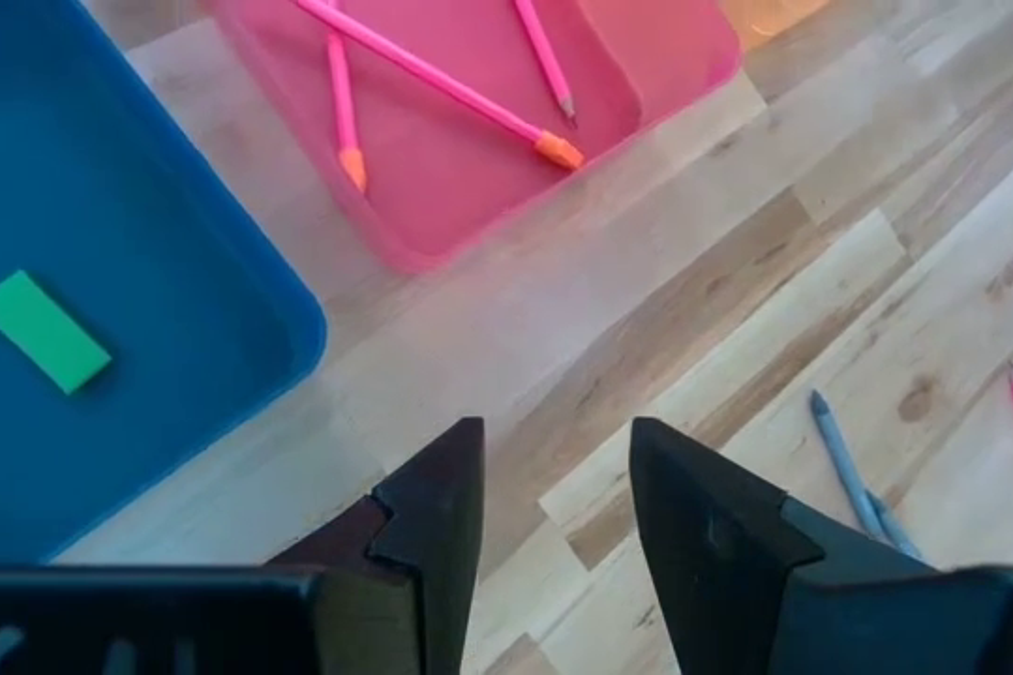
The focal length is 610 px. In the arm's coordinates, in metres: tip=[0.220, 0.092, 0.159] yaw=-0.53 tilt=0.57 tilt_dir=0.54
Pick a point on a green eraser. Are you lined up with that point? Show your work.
Green eraser: pixel (40, 332)
Spot straight below the gripper: (425, 438)
Offset right in the image ≈ -0.150 m
Offset up in the image ≈ 0.041 m
Image right, in the arm's axes = (cos(yaw), sin(yaw)) = (cos(-0.53), sin(-0.53)) = (0.863, -0.506)
Image up, in the arm's axes = (-sin(yaw), cos(yaw)) = (0.506, 0.863)
Move = offset right × image right + offset up × image up = -0.150 × (0.863, -0.506) + 0.041 × (0.506, 0.863) = (-0.109, 0.111) m
Target = tip + move = (0.220, 0.092) + (-0.109, 0.111) = (0.111, 0.203) m
Length of the move = √((-0.109)² + 0.111²) = 0.156 m
Lined up (within 0.02 m)? 0.156 ≥ 0.02, so no
